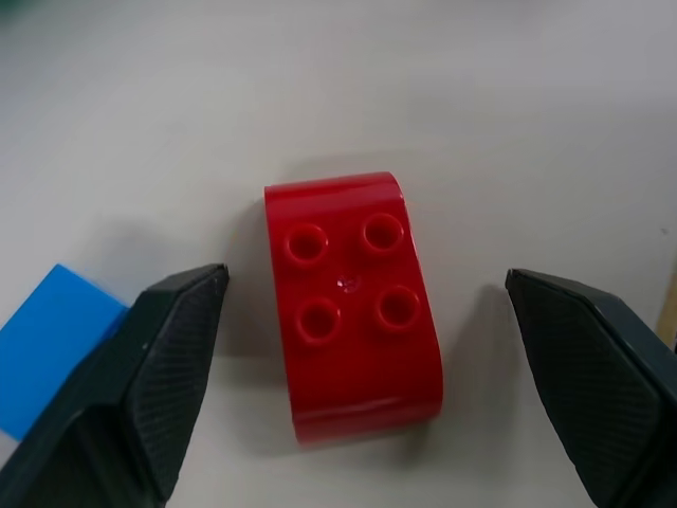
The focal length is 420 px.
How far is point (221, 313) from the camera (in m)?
0.109
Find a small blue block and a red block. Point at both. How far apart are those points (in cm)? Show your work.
Small blue block: pixel (65, 320), depth ≈ 9.4 cm
Red block: pixel (363, 362), depth ≈ 8.6 cm
Difference in the image plane ≈ 6.8 cm
Depth difference = 9.4 - 8.6 = 0.8 cm
Distance = sqrt(difference in the image plane^2 + depth difference^2) = sqrt(6.8^2 + 0.8^2) = 6.8 cm
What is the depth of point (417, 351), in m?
0.086
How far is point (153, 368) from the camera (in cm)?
6.2
